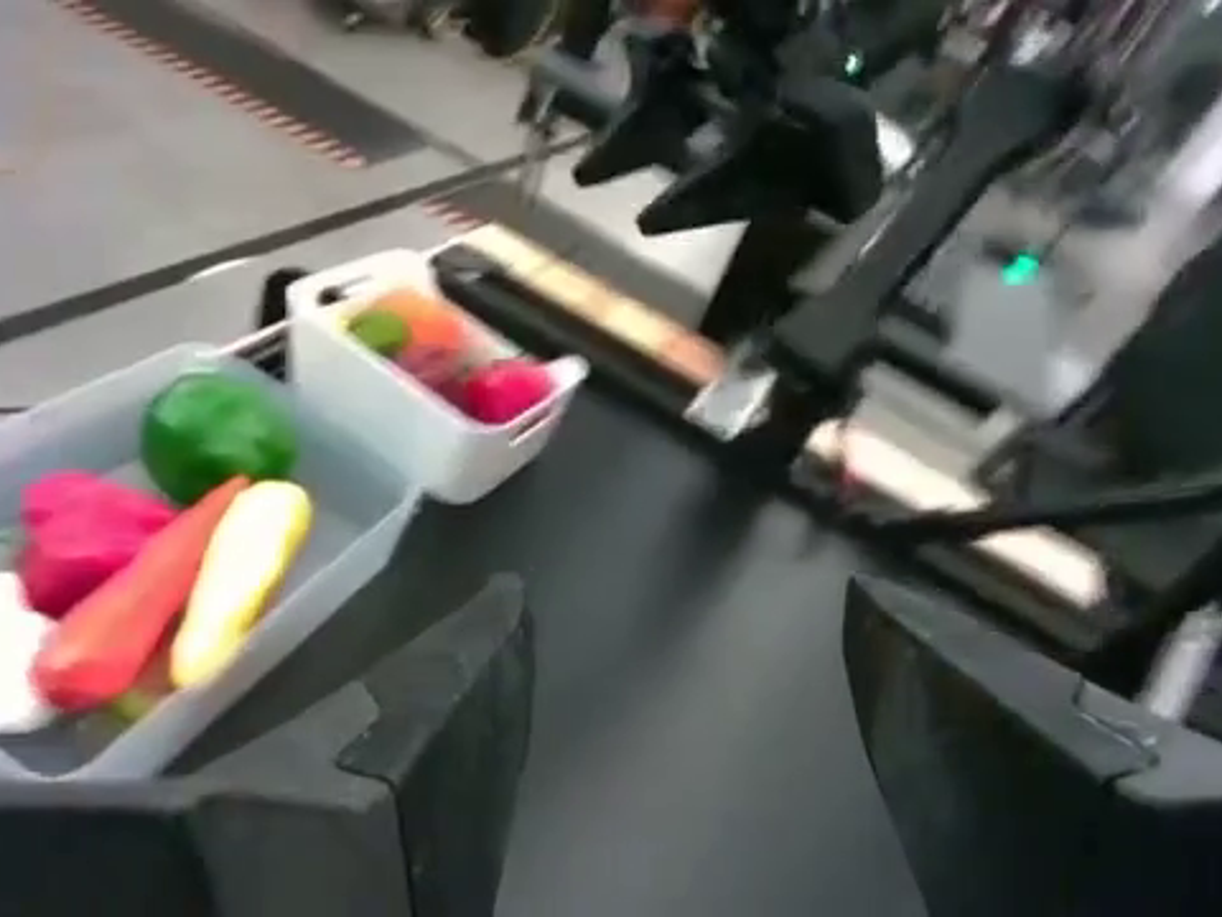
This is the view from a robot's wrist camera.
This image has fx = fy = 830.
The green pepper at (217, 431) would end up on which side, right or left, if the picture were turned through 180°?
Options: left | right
right
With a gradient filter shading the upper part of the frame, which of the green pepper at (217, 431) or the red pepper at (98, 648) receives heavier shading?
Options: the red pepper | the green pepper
the green pepper
